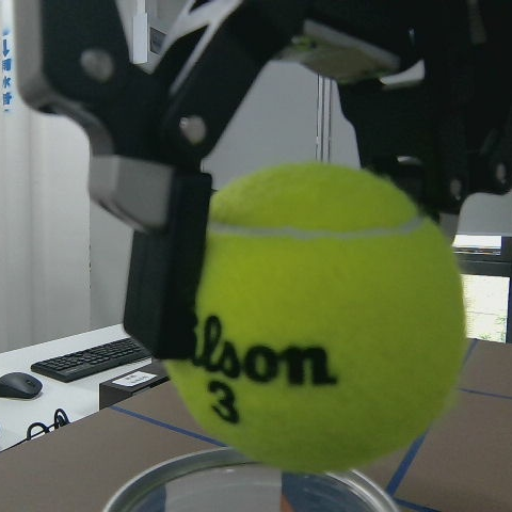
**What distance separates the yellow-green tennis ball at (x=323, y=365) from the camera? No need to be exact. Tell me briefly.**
The yellow-green tennis ball at (x=323, y=365) has a depth from the camera of 0.10 m.

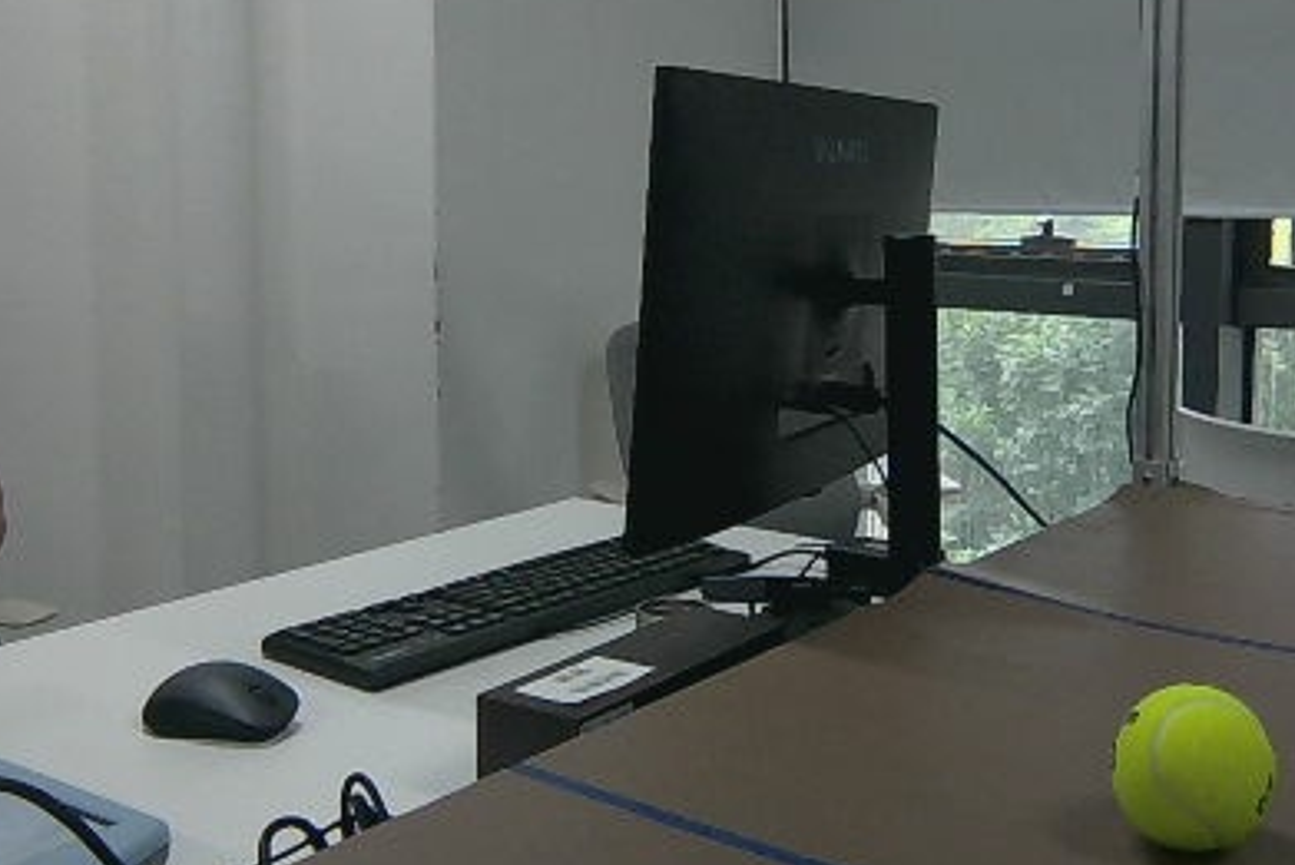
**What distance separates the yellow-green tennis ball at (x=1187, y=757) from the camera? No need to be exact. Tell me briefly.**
The yellow-green tennis ball at (x=1187, y=757) has a depth from the camera of 0.63 m.

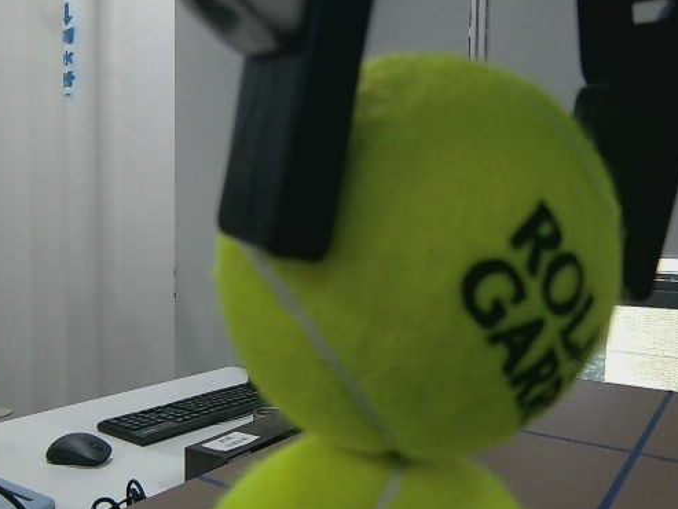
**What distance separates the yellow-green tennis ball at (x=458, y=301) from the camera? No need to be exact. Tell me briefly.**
The yellow-green tennis ball at (x=458, y=301) has a depth from the camera of 0.09 m.

